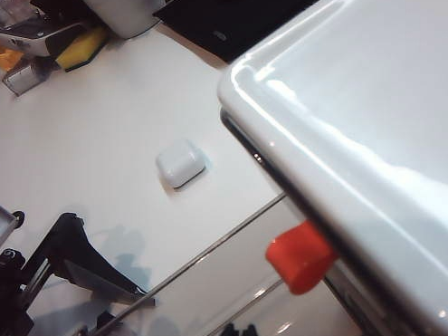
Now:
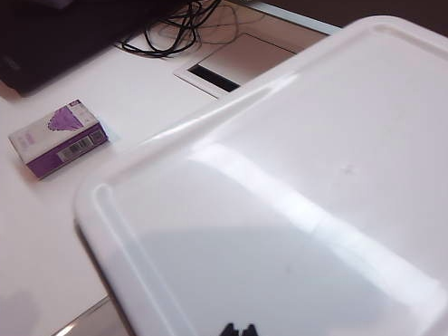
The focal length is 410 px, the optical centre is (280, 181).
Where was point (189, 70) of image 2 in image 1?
hidden
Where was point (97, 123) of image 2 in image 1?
hidden
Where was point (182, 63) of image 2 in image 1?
hidden
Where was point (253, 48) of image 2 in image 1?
out of view
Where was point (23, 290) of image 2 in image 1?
[237, 209]
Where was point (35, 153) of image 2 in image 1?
hidden
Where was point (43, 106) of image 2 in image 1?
hidden
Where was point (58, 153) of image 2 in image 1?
hidden
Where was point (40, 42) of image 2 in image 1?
[241, 15]
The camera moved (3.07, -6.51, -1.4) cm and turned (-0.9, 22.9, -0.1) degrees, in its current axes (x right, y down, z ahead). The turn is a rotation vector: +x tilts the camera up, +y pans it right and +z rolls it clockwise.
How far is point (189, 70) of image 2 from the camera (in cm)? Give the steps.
Match in image 1: hidden, so can't triangulate
Depth ≈ 48.1 cm
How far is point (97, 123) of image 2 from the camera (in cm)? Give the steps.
Match in image 1: hidden, so can't triangulate
Depth ≈ 39.7 cm
